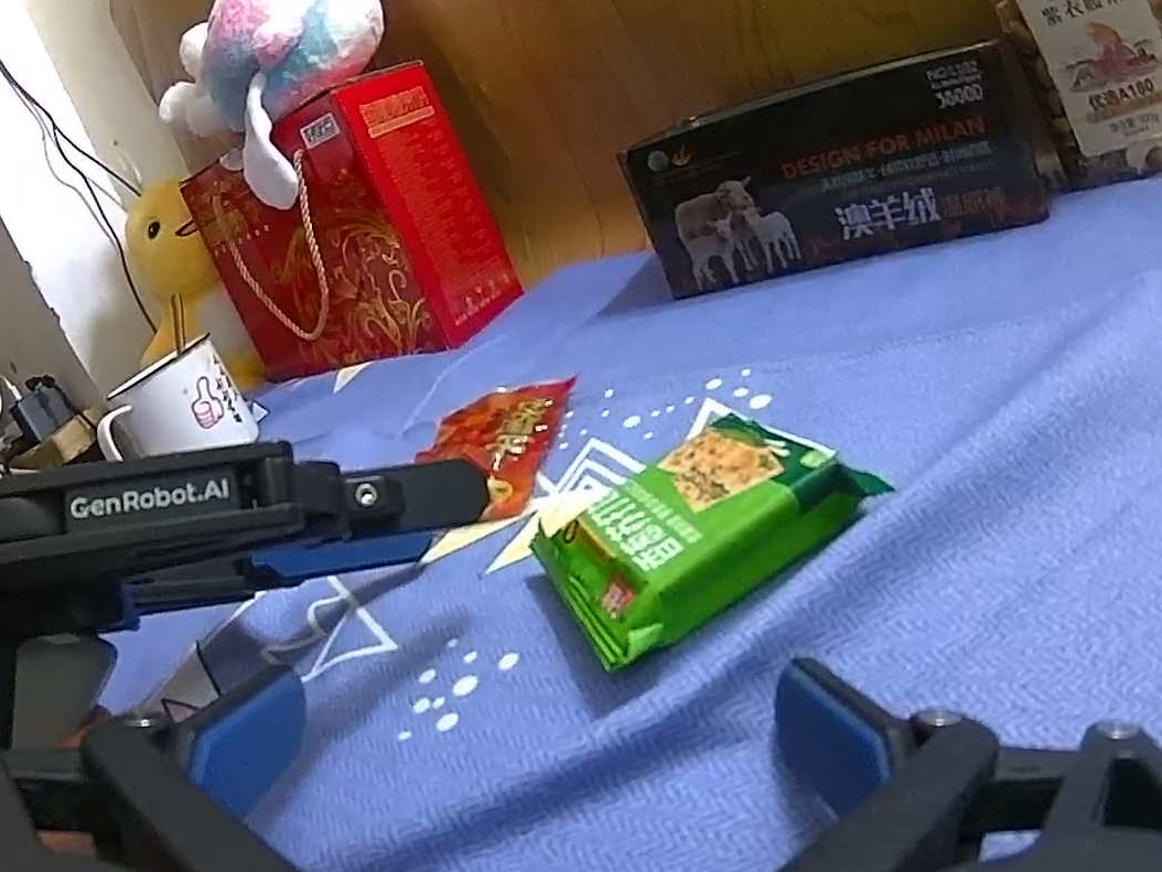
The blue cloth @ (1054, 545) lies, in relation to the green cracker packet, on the right side of it in the image.
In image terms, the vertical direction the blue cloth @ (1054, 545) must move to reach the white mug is up.
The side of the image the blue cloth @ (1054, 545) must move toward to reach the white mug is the left.
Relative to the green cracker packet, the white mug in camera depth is farther.
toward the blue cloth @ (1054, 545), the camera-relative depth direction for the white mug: closer
